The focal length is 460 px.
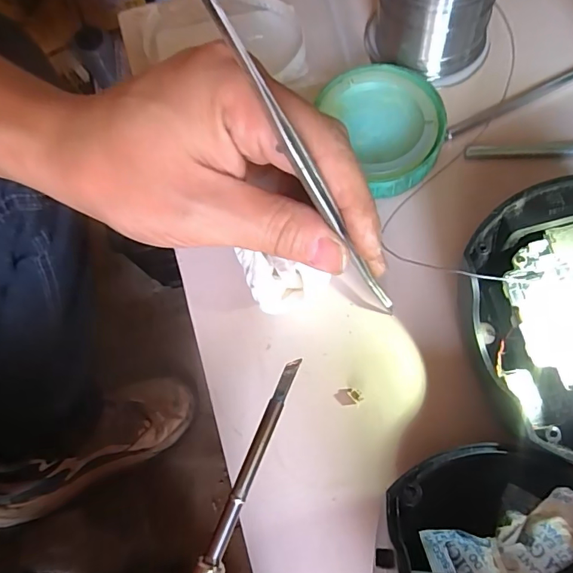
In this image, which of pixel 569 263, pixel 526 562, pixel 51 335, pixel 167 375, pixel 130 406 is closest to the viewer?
pixel 526 562

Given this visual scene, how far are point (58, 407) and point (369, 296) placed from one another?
405 mm

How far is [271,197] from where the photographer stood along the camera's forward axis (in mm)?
184

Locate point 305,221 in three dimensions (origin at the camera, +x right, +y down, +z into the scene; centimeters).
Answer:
(0.8, -2.4, 18.3)

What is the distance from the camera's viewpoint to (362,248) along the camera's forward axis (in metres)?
0.181

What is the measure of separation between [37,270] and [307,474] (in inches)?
11.00

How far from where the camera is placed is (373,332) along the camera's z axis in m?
0.210

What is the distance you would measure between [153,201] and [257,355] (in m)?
0.081

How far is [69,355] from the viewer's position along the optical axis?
454 millimetres

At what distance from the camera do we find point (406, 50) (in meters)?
0.245

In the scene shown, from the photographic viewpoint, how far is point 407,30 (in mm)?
234

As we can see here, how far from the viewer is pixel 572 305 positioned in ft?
0.563

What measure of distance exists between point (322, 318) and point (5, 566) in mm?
702

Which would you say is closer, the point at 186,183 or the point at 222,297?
the point at 186,183

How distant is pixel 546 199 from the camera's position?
17.6 centimetres

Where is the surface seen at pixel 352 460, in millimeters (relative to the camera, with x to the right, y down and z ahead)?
(29, 77, 192)

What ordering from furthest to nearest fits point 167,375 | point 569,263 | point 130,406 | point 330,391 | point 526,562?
point 167,375, point 130,406, point 330,391, point 569,263, point 526,562

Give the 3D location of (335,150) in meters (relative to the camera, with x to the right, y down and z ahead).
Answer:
(0.018, -0.047, 0.168)

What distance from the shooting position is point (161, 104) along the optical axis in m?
0.169

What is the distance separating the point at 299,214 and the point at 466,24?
130 millimetres

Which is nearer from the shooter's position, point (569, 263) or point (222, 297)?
point (569, 263)

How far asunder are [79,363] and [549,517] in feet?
1.423

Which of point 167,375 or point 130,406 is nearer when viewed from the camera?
point 130,406
